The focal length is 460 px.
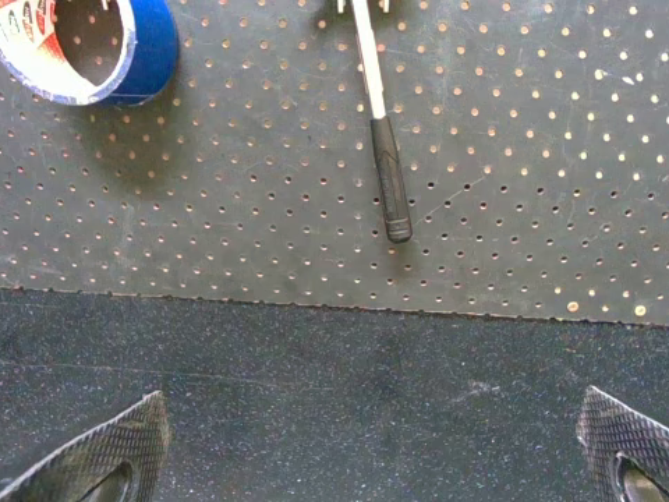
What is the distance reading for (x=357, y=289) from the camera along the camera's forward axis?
363 millimetres

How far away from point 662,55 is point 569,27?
6.3 centimetres

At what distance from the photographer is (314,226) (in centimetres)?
34.9

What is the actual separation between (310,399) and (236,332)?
0.293 feet

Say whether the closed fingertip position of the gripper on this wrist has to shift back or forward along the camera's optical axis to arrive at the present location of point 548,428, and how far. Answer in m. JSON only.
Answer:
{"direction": "forward", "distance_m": 0.162}

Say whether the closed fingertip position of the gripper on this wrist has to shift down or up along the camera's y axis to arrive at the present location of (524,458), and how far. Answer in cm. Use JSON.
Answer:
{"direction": "down", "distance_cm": 8.5}

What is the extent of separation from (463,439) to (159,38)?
30.5cm

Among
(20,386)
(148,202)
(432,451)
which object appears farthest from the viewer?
(148,202)

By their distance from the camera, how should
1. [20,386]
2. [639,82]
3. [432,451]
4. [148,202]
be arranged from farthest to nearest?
[148,202] → [20,386] → [639,82] → [432,451]

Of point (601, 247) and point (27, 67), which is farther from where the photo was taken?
point (601, 247)

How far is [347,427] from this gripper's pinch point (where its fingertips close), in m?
0.187

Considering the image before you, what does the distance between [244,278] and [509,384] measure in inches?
8.47

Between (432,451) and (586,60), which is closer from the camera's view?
(432,451)

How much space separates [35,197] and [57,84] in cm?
11.6

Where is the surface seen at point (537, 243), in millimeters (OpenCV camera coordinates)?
(150, -6, 326)

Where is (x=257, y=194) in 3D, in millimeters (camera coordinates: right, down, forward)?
(-56, -42, 347)

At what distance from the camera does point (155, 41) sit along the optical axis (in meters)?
0.290

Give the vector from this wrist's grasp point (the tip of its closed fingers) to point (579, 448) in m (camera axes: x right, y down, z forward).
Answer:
(0.132, 0.082, 0.151)

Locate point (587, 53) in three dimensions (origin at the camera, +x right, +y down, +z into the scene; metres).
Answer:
(0.160, -0.125, 0.276)

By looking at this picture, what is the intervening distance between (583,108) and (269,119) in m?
0.212

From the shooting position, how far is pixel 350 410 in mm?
282

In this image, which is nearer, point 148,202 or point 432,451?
point 432,451

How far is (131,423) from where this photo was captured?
0.086 meters

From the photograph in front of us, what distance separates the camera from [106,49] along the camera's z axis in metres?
0.325

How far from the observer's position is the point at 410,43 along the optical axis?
29.1 centimetres

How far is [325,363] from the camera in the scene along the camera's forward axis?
1.041 ft

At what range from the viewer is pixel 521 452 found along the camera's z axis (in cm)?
24.9
